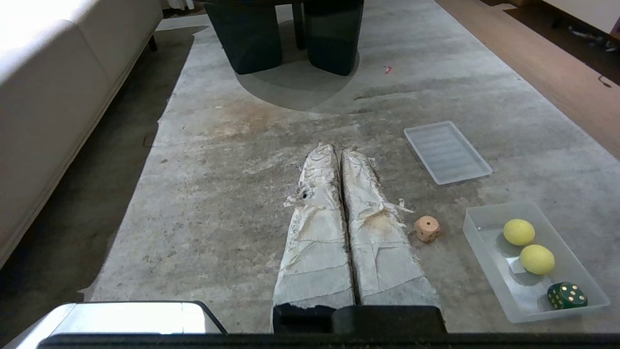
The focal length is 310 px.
The dark green die at (566, 295) is how far from the camera (cm)? No need to be exact. -> 65
For the flat ribbed translucent panel and the pinkish-beige die at (426, 228), whose distance to the camera is larger? -> flat ribbed translucent panel
Grasp planning: width of the pinkish-beige die at (426, 228) (cm)? No need to be exact. -> 7
